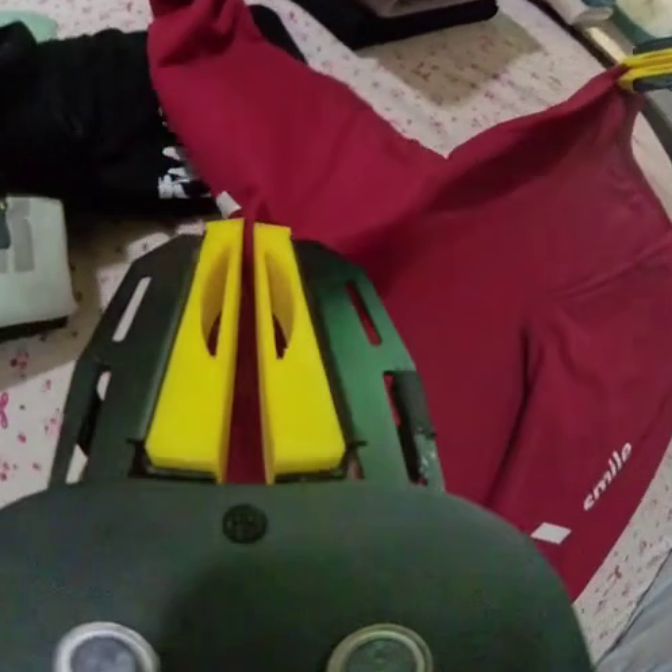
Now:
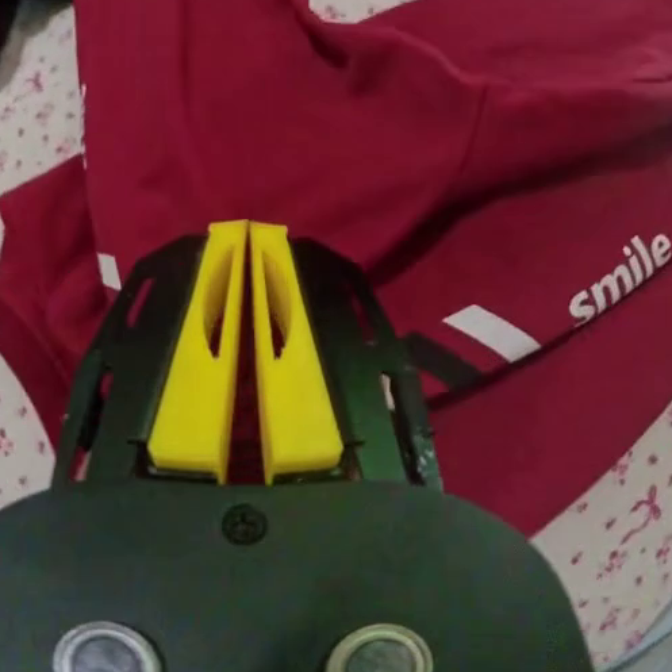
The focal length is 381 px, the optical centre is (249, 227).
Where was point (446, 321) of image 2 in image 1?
[533, 537]
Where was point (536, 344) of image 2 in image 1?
[570, 531]
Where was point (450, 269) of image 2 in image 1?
[534, 509]
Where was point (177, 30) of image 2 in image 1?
hidden
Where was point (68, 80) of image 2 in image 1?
hidden
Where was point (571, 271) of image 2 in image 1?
[585, 487]
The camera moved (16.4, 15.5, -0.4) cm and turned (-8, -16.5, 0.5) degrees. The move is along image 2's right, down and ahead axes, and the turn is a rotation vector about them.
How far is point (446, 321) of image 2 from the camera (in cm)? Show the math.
Same point in image 1: (533, 537)
Lens distortion: too large to triangulate
Estimated depth ≈ 13.2 cm
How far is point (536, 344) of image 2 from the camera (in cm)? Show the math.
Same point in image 1: (570, 531)
Lens distortion: too large to triangulate
Estimated depth ≈ 11.9 cm
